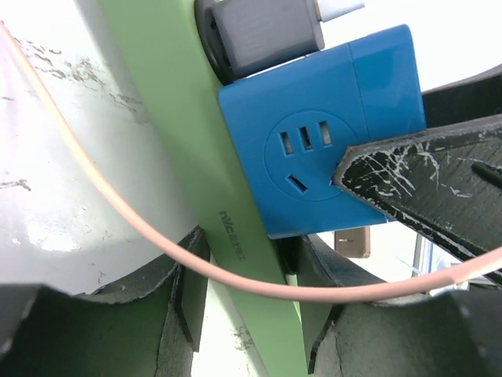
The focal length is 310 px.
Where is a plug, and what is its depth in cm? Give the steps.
Position in the image: (293, 117)
Opposite edges: (245, 172), (423, 113)
Span in pixels = √((423 − 245)² + (172 − 113)²) = 188 px
True span ≈ 5.6 cm
Depth = focal length × true span ÷ span in pixels = 310 × 5.6 ÷ 188 = 9.2 cm
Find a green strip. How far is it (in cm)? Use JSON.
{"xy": [154, 31], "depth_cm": 10.3}
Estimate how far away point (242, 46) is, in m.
0.103
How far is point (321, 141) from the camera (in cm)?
9.4
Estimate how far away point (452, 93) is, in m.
0.135
